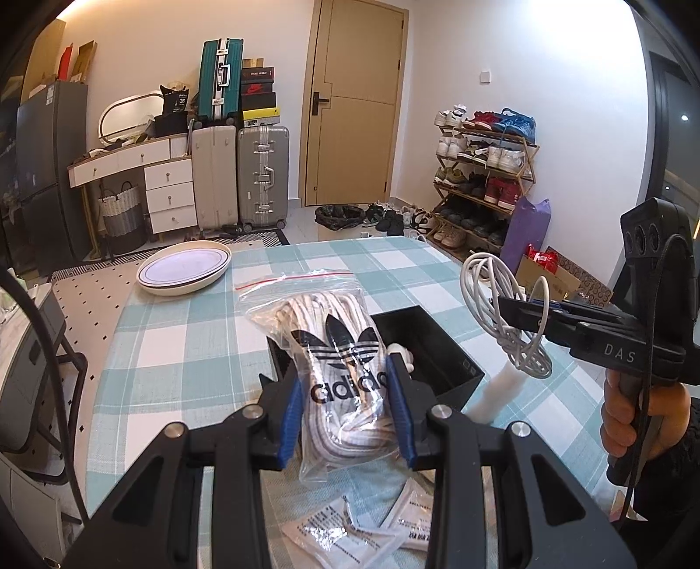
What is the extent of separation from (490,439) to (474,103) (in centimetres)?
212.5

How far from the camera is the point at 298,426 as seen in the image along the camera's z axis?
8.6 cm

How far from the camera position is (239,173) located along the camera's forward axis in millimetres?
1535

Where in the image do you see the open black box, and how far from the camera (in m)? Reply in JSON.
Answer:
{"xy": [431, 346], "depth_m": 0.291}

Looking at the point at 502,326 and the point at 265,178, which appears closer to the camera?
the point at 502,326

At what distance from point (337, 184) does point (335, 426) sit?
249.8 cm

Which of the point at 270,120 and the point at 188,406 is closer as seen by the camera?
the point at 188,406

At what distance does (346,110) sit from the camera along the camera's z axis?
77.81 inches

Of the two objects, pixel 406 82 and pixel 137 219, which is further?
pixel 406 82

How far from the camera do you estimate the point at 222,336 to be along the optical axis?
0.334m

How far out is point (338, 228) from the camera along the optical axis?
48.27 inches

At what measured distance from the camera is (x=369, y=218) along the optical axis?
2.005 m

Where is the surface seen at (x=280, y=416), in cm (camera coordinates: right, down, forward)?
(-2.2, 4.1, 7.9)

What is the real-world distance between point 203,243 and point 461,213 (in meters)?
1.580

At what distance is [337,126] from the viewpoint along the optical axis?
6.662 ft

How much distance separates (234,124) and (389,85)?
1.505 meters

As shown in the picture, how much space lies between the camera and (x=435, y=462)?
6.6 centimetres

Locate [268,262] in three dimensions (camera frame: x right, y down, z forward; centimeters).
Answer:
(-15.9, -5.7, 51.7)
